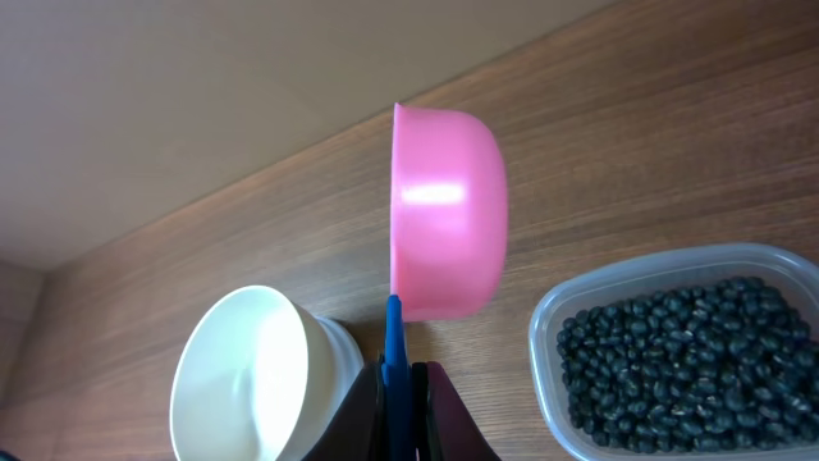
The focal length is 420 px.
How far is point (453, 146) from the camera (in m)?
0.113
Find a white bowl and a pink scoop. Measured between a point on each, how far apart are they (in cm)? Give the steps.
White bowl: pixel (271, 363), depth ≈ 42.3 cm
Pink scoop: pixel (448, 211), depth ≈ 10.8 cm
Gap across the image ≈ 20.4 cm
Depth gap = 42.3 − 10.8 = 31.5 cm
Distance = √(gap across the image² + depth gap²) = √(20.4² + 31.5²) = 37.5 cm
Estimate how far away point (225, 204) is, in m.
0.645
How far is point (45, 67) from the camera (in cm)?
44.1
